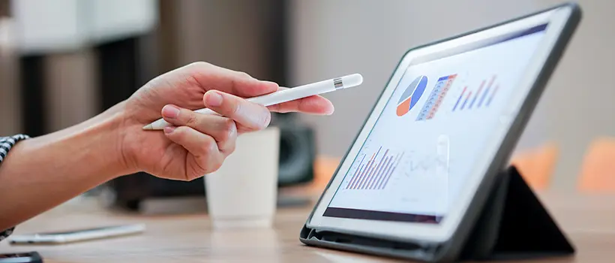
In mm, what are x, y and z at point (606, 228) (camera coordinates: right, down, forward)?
(350, 114, 831)

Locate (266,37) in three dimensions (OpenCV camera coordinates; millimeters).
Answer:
(-209, -478, 3637)

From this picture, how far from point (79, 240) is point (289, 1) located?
2976mm

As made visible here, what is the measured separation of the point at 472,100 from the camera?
0.58 meters

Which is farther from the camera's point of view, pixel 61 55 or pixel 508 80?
pixel 61 55

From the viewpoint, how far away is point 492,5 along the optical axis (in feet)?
9.91

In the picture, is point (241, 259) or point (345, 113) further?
point (345, 113)

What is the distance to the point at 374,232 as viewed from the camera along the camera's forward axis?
0.60 metres

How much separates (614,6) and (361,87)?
1179 millimetres

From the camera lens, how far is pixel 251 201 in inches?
42.6

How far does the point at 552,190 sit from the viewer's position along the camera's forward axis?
2.03 meters

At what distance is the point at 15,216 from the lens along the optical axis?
93 cm

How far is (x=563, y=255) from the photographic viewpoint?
0.59 metres

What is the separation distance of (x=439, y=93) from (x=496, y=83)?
0.28 ft

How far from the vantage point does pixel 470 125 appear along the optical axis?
1.82 ft

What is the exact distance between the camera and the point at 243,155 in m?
1.08

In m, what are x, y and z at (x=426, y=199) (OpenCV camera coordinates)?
(0.09, 0.05, 0.56)

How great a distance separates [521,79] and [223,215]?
0.65m

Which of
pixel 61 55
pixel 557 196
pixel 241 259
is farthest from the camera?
pixel 61 55

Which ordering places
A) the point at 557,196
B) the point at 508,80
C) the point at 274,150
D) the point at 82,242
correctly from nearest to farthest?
1. the point at 508,80
2. the point at 82,242
3. the point at 274,150
4. the point at 557,196

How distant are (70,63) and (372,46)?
6.46 ft

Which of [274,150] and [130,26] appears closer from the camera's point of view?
[274,150]

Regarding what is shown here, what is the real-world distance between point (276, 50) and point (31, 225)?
8.26 ft
